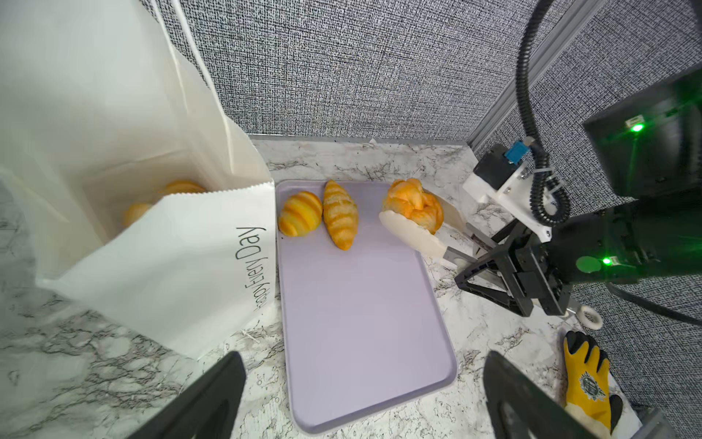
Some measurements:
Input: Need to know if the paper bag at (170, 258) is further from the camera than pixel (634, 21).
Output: no
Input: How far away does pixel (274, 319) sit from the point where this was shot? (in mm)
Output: 362mm
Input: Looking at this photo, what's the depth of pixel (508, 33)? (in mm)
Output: 553mm
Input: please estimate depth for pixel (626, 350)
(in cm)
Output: 53.8cm
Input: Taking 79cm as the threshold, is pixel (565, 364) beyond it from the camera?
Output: no
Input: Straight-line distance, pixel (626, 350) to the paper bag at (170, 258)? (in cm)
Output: 83.5cm
